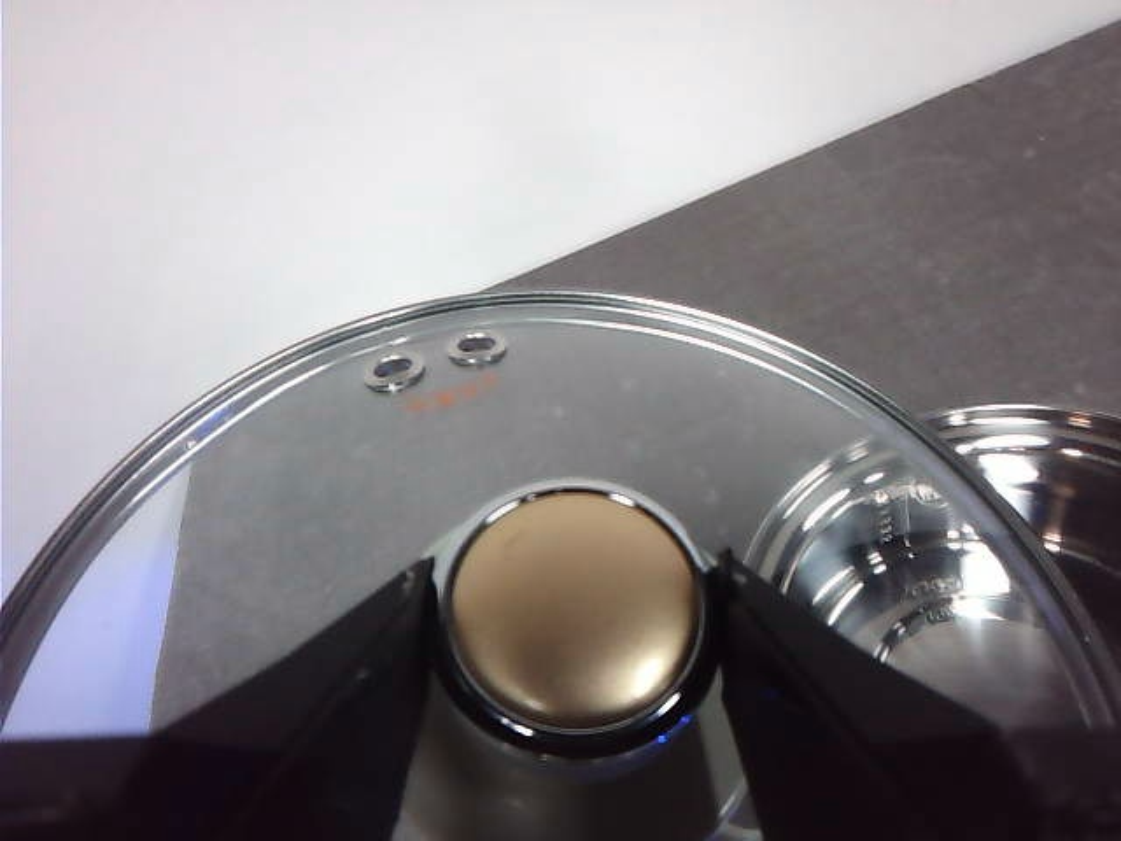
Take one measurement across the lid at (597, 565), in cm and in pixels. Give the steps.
Real size ≈ 20.6 cm
Endpoints: (36, 562), (1053, 568)
Size in pixels = √((1053 - 36)² + (568 - 562)²) = 1017 px
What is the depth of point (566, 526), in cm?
11.9
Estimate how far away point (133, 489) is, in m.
0.175
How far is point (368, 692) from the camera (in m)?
0.096
